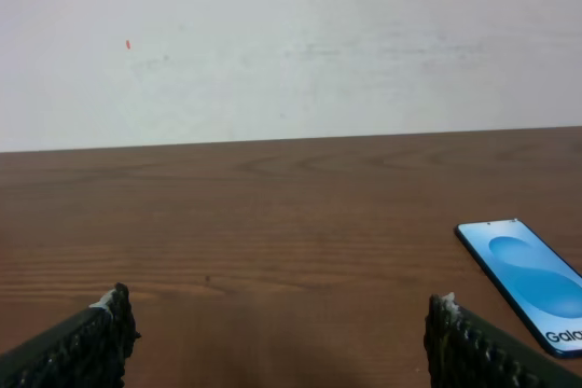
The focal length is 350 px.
Along the approach direction, how far is the phone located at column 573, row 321 past the fingertips? Report lengths in inches. Return JSON.
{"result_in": 5.1}
How much lateral travel brings the tool tip in line with the phone? Report lengths in inches. Return JSON. Use signs: + is left.
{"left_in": -9.0}
